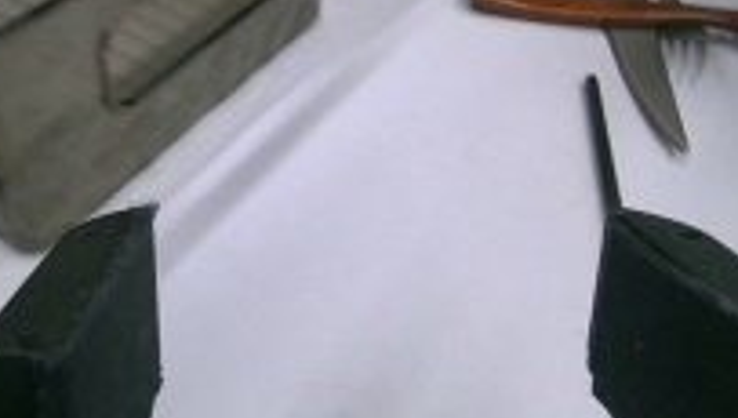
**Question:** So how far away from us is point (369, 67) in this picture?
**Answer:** 0.290 m

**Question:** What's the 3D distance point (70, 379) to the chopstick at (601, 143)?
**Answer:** 0.236 m

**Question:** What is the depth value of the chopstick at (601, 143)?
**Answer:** 0.276 m

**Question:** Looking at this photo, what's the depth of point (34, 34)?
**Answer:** 0.171 m

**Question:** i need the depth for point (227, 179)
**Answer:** 0.246 m

